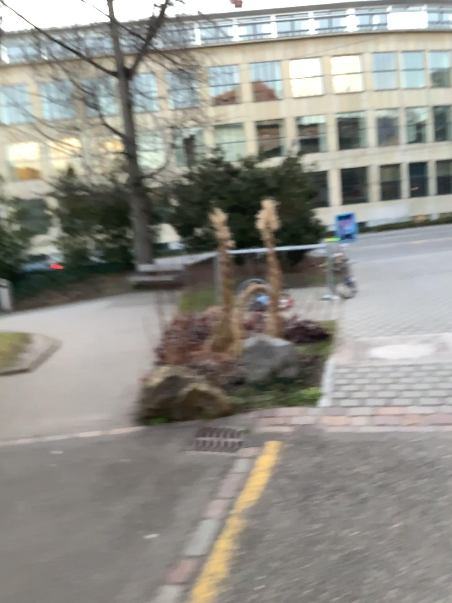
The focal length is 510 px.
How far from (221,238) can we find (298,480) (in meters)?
2.55

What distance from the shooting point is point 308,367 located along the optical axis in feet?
15.9

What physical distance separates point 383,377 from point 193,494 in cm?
234

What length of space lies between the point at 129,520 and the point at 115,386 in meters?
2.28

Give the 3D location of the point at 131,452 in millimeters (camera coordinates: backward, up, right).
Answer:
(-3674, -1139, -674)

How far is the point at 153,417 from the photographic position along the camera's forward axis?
4266 millimetres

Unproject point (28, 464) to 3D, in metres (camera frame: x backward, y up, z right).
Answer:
(-3.58, -1.19, -1.39)

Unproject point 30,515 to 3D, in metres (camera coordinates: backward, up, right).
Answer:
(-2.88, -1.25, -1.10)

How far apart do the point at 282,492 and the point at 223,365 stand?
2.15 m

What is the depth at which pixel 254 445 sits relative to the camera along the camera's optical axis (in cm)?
364

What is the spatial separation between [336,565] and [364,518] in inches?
15.7

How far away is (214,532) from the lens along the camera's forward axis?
2.57 meters

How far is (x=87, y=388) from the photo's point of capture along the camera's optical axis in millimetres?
4898

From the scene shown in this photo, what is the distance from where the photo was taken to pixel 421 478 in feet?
9.43

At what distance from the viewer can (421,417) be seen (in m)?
3.75

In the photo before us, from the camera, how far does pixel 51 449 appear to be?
3.80 m

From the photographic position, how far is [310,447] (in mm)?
3488

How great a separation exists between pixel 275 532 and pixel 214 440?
1.31 metres
